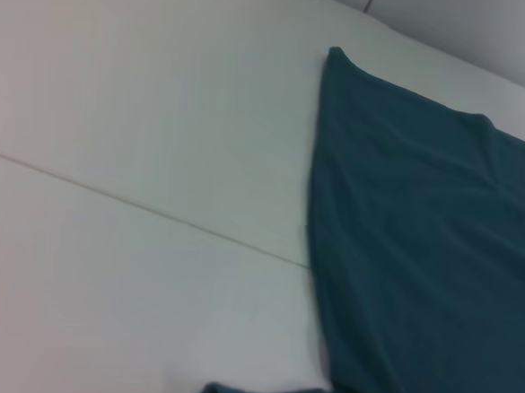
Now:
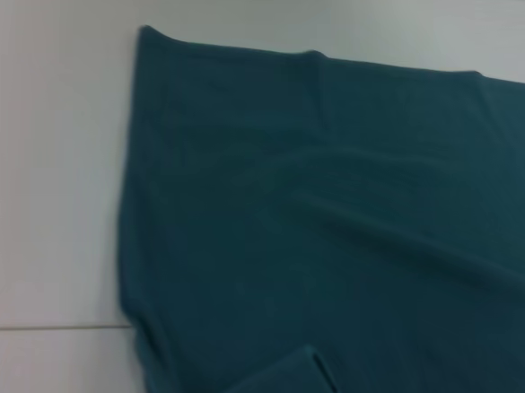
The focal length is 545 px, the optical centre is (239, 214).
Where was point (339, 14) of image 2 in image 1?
[500, 99]
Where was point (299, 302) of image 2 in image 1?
[476, 310]
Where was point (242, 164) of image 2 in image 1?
[419, 180]
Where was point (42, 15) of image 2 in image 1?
[246, 15]
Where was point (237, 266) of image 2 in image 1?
[416, 258]
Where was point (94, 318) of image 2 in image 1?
[286, 251]
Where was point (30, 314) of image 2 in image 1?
[231, 227]
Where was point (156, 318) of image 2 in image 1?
[346, 269]
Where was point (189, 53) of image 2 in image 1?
[370, 81]
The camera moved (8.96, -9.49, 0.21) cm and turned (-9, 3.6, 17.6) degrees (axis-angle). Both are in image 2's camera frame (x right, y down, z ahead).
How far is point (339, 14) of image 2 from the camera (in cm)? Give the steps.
In image 1: (500, 99)
Lens distortion: small
Without the rotation = (500, 99) rotated by (9, -3.6, -17.6) degrees = (412, -61)
Parallax in y = -61 - 14 = -75 px
Pixels from centre = -61 - 214 = -275 px
Depth = (focal length · move down - pixels from centre · move ahead) / parallax = (545 · (-9.49) - (-275) · 0.21) / (-75) = (-5172.05 - (-57.75)) / (-75) = -5114.3 / (-75) = 68.2 cm
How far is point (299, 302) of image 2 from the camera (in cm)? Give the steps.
In image 1: (476, 310)
Lens distortion: small
Without the rotation = (476, 310) rotated by (9, -3.6, -17.6) degrees = (440, 155)
Parallax in y = 155 - 302 = -147 px
Pixels from centre = 155 - 214 = -59 px
Depth = (focal length · move down - pixels from centre · move ahead) / parallax = (545 · (-9.49) - (-59) · 0.21) / (-147) = (-5172.05 - (-12.39)) / (-147) = -5159.66 / (-147) = 35.1 cm
